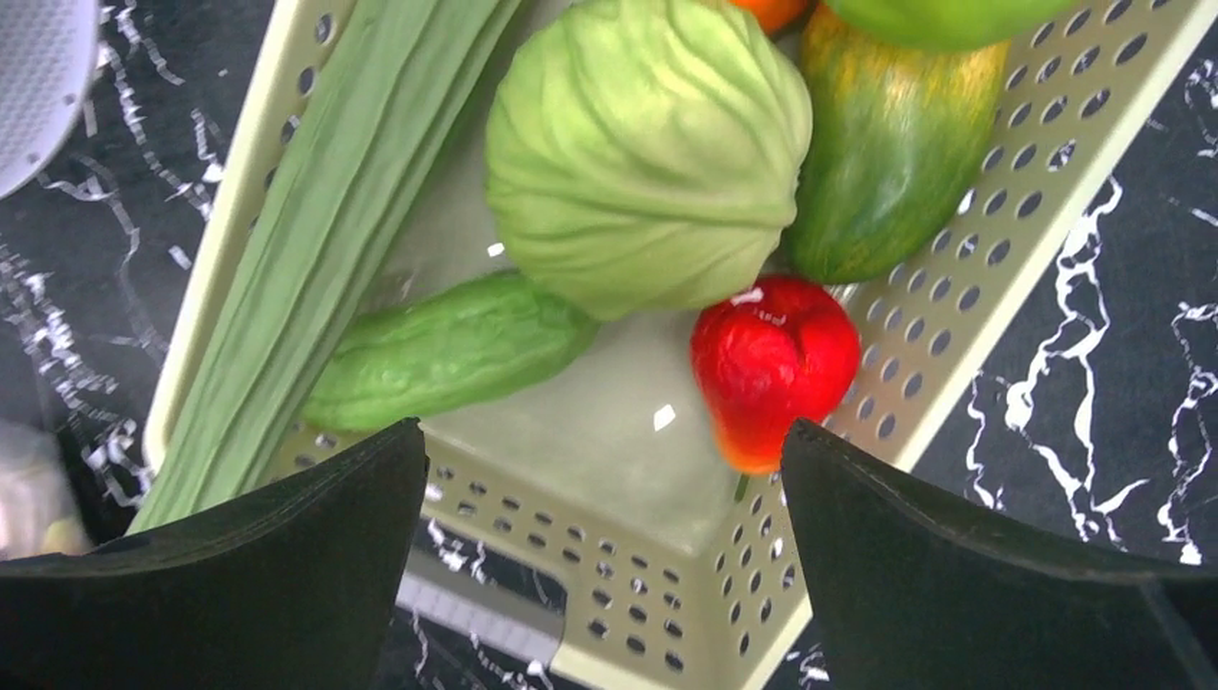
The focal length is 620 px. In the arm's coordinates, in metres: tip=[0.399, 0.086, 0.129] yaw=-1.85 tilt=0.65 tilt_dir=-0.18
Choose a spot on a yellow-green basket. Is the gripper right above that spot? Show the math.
Yellow-green basket: pixel (677, 574)
Spot straight below the gripper: (620, 338)
Offset right in the image ≈ 0.025 m
Offset up in the image ≈ -0.098 m
Image right, in the arm's axes = (cos(yaw), sin(yaw)) = (cos(-1.85), sin(-1.85)) = (-0.276, -0.961)
Image up, in the arm's axes = (-sin(yaw), cos(yaw)) = (0.961, -0.276)
Move = offset right * image right + offset up * image up = 0.025 * (-0.276, -0.961) + (-0.098) * (0.961, -0.276) = (-0.101, 0.003) m
Target = tip + move = (0.399, 0.086) + (-0.101, 0.003) = (0.298, 0.089) m
Length of the move = sqrt((-0.101)^2 + 0.003^2) = 0.101 m
Lined up (within 0.02 m)? 0.101 >= 0.02, so no
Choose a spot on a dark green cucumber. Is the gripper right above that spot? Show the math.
Dark green cucumber: pixel (457, 351)
Spot straight below the gripper: (620, 338)
Offset right in the image ≈ -0.056 m
Offset up in the image ≈ 0.003 m
Image right, in the arm's axes = (cos(yaw), sin(yaw)) = (cos(-1.85), sin(-1.85)) = (-0.276, -0.961)
Image up, in the arm's axes = (-sin(yaw), cos(yaw)) = (0.961, -0.276)
Move = offset right * image right + offset up * image up = -0.056 * (-0.276, -0.961) + 0.003 * (0.961, -0.276) = (0.018, 0.053) m
Target = tip + move = (0.399, 0.086) + (0.018, 0.053) = (0.417, 0.139) m
Length of the move = sqrt(0.018^2 + 0.053^2) = 0.056 m
Lined up (within 0.02 m)? 0.056 >= 0.02, so no
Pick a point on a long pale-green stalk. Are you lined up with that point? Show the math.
Long pale-green stalk: pixel (331, 246)
Spot straight below the gripper: (620, 338)
Offset right in the image ≈ -0.076 m
Offset up in the image ≈ 0.042 m
Image right, in the arm's axes = (cos(yaw), sin(yaw)) = (cos(-1.85), sin(-1.85)) = (-0.276, -0.961)
Image up, in the arm's axes = (-sin(yaw), cos(yaw)) = (0.961, -0.276)
Move = offset right * image right + offset up * image up = -0.076 * (-0.276, -0.961) + 0.042 * (0.961, -0.276) = (0.061, 0.061) m
Target = tip + move = (0.399, 0.086) + (0.061, 0.061) = (0.460, 0.147) m
Length of the move = sqrt(0.061^2 + 0.061^2) = 0.086 m
Lined up (within 0.02 m)? 0.086 >= 0.02, so no
